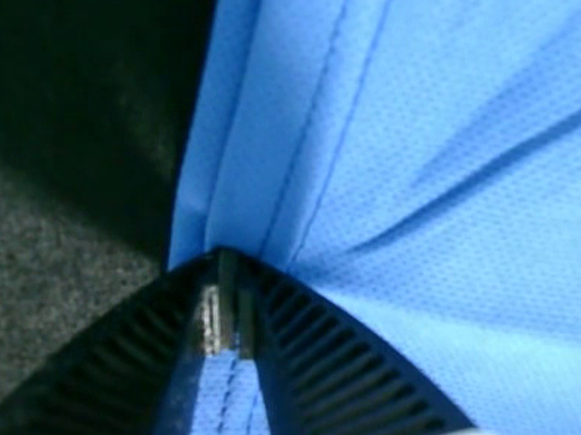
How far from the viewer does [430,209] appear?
12.9 centimetres

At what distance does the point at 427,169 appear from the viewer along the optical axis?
12.5cm

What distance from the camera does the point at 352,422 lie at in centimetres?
8.6

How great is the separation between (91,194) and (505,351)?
0.307ft

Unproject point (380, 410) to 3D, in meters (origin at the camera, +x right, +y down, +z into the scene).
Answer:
(0.011, 0.024, 0.087)

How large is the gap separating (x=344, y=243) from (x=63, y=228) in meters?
0.059

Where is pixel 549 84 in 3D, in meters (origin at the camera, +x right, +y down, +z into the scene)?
(0.047, -0.024, 0.120)

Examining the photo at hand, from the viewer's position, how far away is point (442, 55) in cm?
11.5

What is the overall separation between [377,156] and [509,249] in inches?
1.33

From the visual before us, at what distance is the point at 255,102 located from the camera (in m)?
0.119

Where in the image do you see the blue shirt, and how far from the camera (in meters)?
[517,112], 0.122 meters

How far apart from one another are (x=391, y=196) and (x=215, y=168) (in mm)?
34

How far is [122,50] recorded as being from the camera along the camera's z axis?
0.124 meters

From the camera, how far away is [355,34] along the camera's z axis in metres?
0.110

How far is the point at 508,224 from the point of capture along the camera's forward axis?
130 mm
